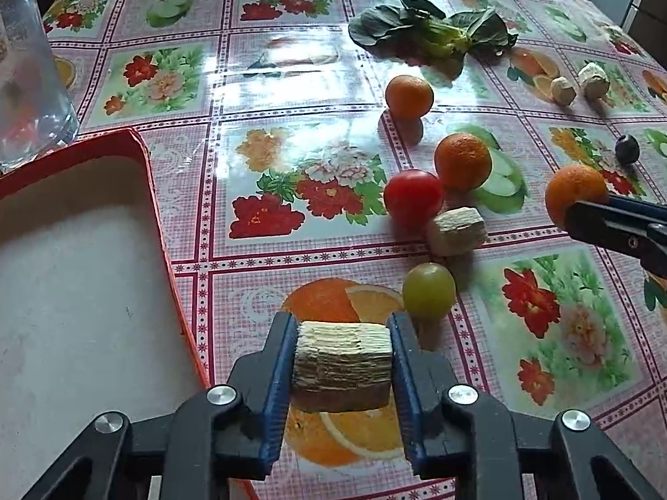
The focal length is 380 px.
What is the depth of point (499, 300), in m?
0.188
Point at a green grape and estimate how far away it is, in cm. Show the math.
Location: (429, 286)
Opposite edges: (429, 262), (429, 319)
Size in pixels = 319 − 262 = 57 px
Real size ≈ 2.6 cm
Distance from the camera = focal length × real size / size in pixels = 380 × 2.6 / 57 = 17.3 cm
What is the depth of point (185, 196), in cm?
21.4
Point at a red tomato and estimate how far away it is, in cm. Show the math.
Location: (412, 194)
Opposite edges: (392, 217), (434, 175)
Size in pixels = √((434 − 392)² + (217 − 175)²) = 59 px
Real size ≈ 3.2 cm
Distance from the camera = focal length × real size / size in pixels = 380 × 3.2 / 59 = 20.6 cm
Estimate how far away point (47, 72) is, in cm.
19.4
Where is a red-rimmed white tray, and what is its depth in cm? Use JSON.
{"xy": [41, 314], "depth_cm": 15.5}
